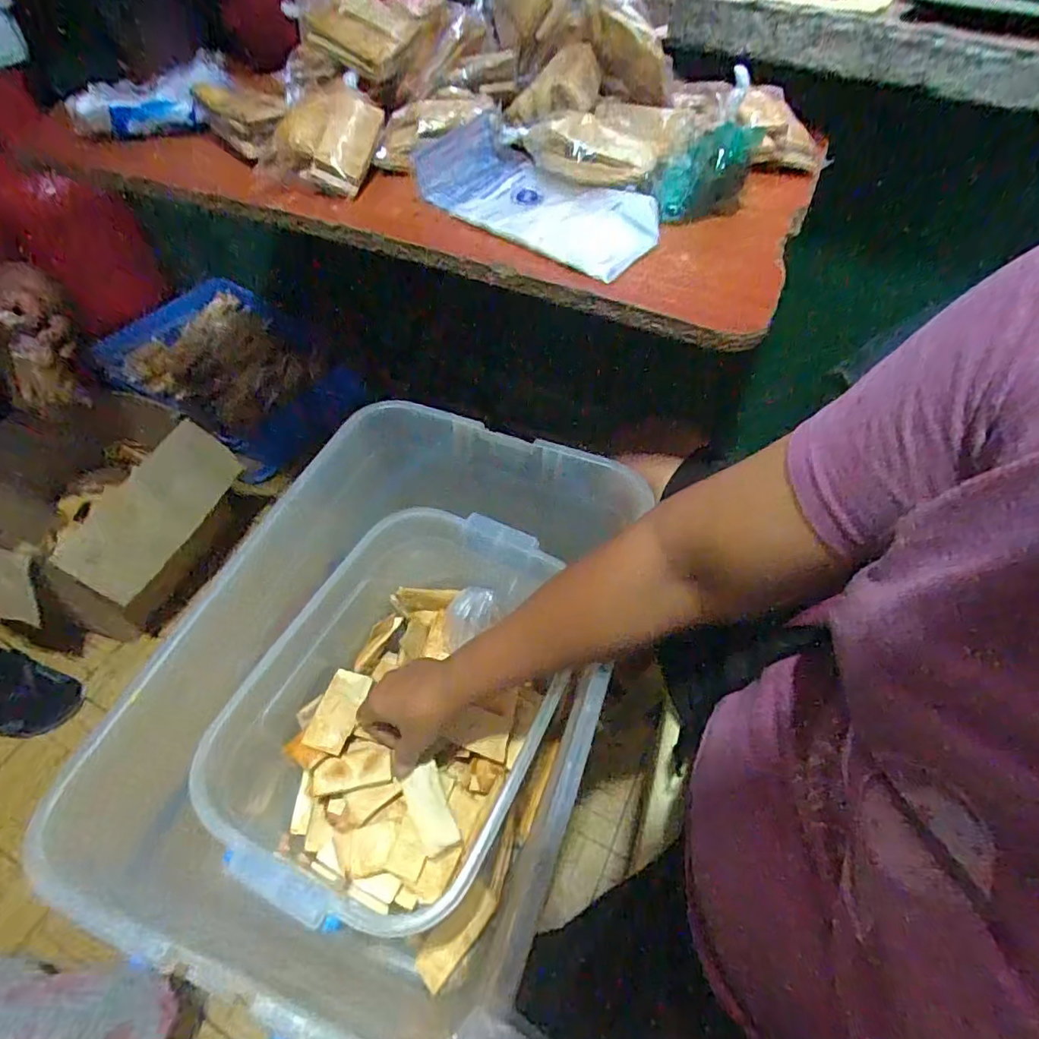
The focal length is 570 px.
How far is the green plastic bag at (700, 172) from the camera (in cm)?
48.7
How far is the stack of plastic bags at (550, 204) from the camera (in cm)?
47.7
